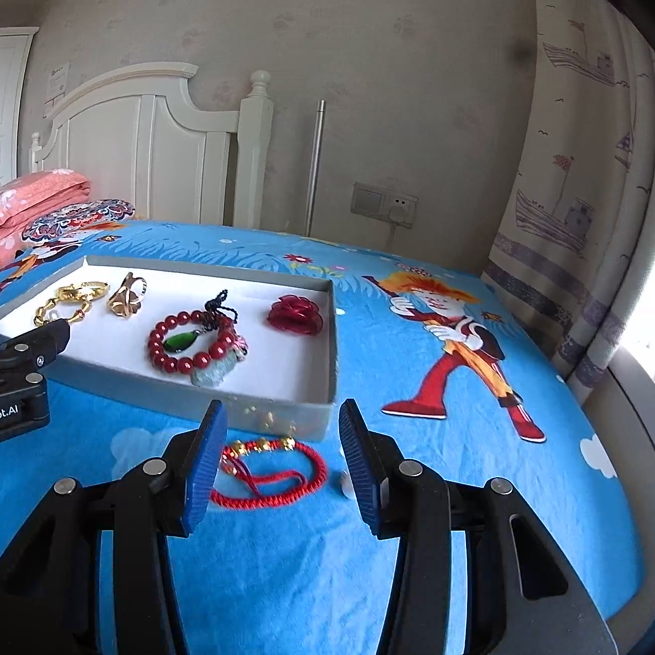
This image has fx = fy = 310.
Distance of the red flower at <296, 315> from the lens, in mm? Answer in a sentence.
The z-distance from the camera to the red flower at <296, 315> is 255 mm.
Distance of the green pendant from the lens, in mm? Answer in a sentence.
The z-distance from the camera to the green pendant is 226 mm.
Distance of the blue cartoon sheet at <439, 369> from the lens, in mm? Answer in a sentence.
The z-distance from the camera to the blue cartoon sheet is 248 mm.
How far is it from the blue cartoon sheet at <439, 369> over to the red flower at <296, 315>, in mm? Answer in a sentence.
The distance from the blue cartoon sheet at <439, 369> to the red flower at <296, 315> is 134 mm.
